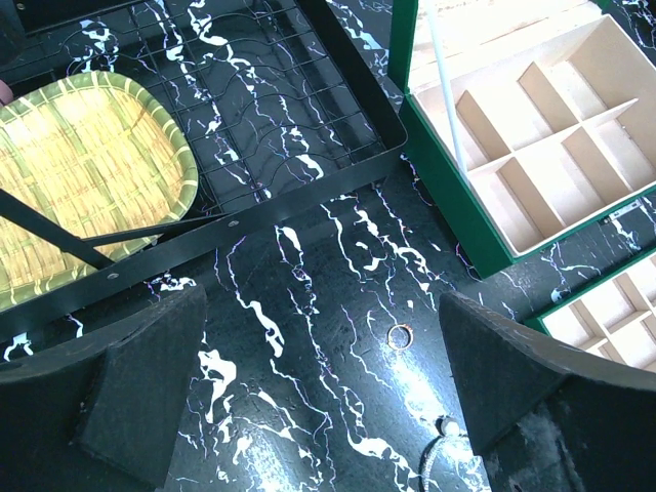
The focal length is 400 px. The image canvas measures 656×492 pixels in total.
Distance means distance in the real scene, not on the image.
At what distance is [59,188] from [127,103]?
91mm

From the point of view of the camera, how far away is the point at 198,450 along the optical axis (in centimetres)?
31.1

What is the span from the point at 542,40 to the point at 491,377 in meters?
0.389

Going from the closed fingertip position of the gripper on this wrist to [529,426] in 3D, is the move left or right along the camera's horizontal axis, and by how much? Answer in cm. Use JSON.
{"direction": "right", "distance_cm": 4.5}

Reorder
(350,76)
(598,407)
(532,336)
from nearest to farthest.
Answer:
(598,407) → (532,336) → (350,76)

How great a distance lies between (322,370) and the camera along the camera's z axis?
0.334 meters

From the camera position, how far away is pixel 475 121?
38.8 cm

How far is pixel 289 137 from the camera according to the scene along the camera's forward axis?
1.296 ft

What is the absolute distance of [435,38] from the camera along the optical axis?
0.284 metres

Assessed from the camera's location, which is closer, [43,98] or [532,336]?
[532,336]

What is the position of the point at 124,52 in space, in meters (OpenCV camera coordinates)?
(-0.213, -0.205, 0.411)

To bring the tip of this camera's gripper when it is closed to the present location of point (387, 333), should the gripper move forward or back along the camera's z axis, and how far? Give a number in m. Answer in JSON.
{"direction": "forward", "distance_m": 0.196}

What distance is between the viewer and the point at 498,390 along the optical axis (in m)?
0.100

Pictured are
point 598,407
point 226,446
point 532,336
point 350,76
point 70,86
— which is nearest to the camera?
point 598,407

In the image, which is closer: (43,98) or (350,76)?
(43,98)

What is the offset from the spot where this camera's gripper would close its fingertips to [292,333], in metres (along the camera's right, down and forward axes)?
(-0.030, 0.052, 0.192)

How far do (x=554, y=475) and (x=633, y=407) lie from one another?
0.029 metres

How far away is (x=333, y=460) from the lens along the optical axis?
315 mm

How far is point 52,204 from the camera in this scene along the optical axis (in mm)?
327

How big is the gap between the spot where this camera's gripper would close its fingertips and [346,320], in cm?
20.3

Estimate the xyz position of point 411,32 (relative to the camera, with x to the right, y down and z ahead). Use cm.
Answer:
(6.2, -16.5, 30.1)

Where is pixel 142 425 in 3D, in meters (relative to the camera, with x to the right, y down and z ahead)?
(-0.046, 0.044, 0.098)

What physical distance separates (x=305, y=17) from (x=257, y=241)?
0.255 meters

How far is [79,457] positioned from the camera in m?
0.074

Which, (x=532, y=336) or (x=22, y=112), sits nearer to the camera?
(x=532, y=336)

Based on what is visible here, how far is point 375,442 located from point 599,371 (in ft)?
0.913
